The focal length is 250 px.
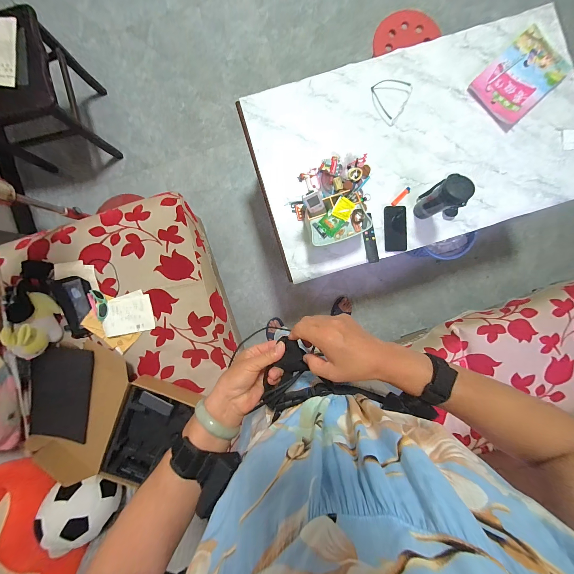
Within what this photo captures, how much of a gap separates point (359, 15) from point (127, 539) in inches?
84.97

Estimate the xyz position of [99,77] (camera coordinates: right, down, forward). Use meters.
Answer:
(-1.053, -1.178, 1.385)

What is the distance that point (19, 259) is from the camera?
93.3 centimetres

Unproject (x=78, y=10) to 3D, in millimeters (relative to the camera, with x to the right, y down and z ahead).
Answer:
(-1143, -1513, 1349)

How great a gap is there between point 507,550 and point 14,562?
1.47 m

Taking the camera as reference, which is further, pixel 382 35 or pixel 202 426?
pixel 382 35

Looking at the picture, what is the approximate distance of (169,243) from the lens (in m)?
0.97

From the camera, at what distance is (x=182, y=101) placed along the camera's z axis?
139.2 centimetres

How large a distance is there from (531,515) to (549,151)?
1250 millimetres

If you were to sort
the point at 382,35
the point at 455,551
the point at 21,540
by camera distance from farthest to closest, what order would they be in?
the point at 382,35
the point at 21,540
the point at 455,551

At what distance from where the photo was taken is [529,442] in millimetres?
264

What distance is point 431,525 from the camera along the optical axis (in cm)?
17.8

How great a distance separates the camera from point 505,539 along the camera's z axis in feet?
0.56

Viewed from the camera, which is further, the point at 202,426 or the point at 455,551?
the point at 202,426

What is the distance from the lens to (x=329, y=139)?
88.0 cm

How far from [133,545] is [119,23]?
2.22 meters

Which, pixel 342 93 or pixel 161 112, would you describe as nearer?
pixel 342 93

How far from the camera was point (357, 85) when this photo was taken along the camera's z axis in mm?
891

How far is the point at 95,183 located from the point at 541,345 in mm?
2330

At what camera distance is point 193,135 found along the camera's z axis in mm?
1399

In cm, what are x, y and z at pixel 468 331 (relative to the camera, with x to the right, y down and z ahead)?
(80.0, 19.8, 108.4)

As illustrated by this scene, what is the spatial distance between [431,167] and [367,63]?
0.45 m

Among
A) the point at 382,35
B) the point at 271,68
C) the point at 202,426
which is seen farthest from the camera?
the point at 271,68
